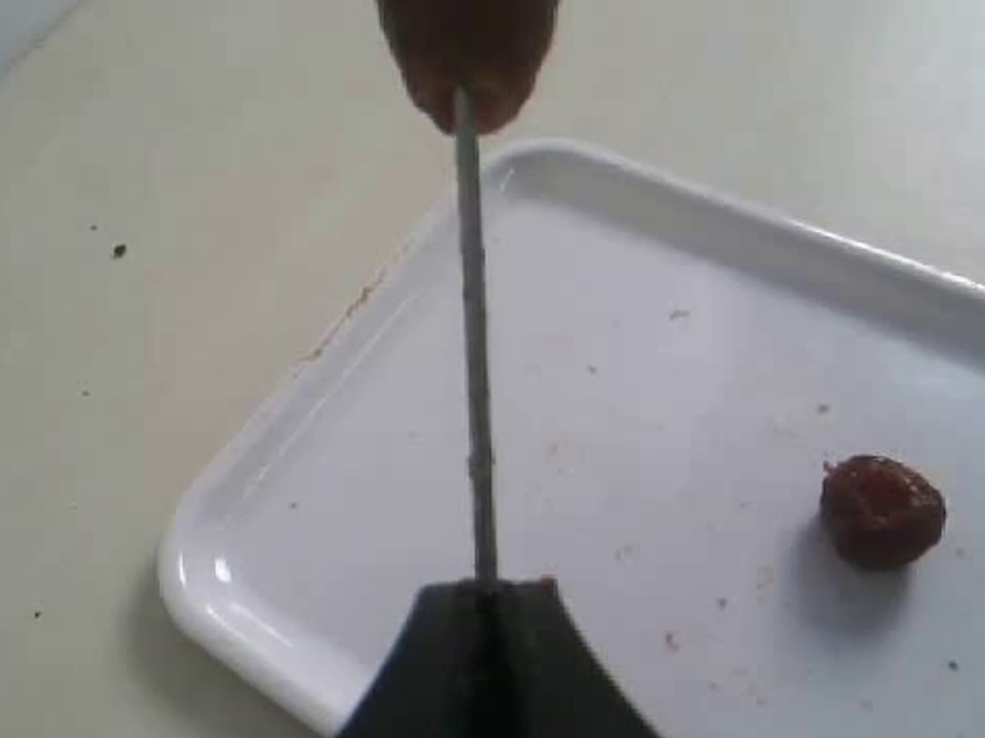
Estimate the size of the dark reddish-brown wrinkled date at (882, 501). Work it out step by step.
True span ≈ 2.6 cm
Edge pixels: (882, 457), (882, 569)
Span in pixels = 569 − 457 = 112 px
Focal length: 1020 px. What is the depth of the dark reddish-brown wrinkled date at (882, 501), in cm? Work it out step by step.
Distance = focal length × true span ÷ span in pixels = 1020 × 2.6 ÷ 112 = 23.7 cm
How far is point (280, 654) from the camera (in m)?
0.256
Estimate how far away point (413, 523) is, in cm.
27.5
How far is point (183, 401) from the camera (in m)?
0.311
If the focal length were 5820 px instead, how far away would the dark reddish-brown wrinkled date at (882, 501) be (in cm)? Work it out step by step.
Distance = focal length × true span ÷ span in pixels = 5820 × 2.6 ÷ 112 = 135.1 cm
